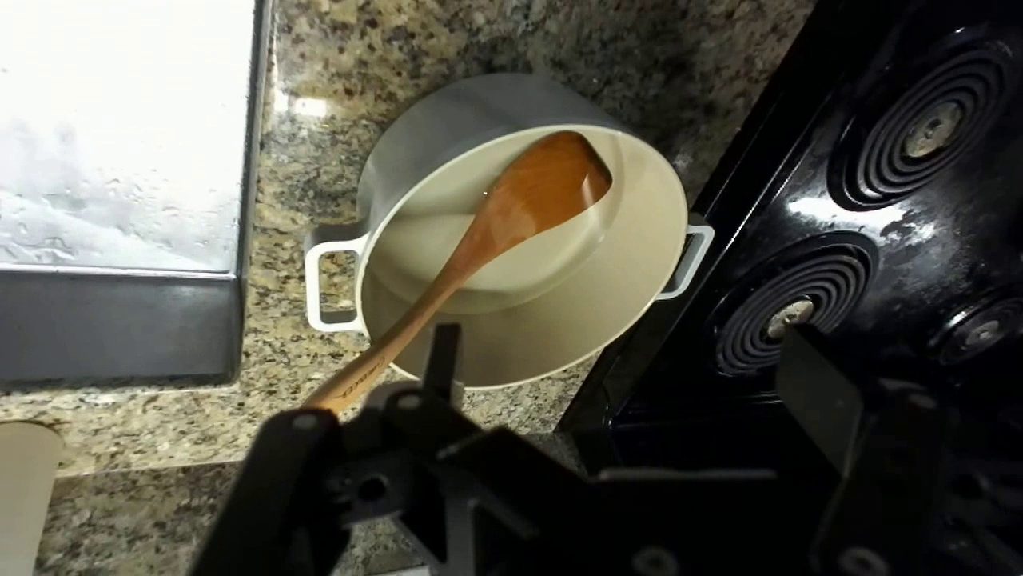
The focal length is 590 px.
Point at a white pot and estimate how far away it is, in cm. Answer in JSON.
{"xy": [632, 264], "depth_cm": 49.0}
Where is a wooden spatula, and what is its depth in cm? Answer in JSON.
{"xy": [483, 240], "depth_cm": 44.4}
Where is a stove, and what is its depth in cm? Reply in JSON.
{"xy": [920, 264], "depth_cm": 67.8}
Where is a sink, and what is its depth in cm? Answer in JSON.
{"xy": [119, 329], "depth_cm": 55.7}
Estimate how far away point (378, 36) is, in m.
0.376
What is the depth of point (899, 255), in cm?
65.0
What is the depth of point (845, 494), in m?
0.082
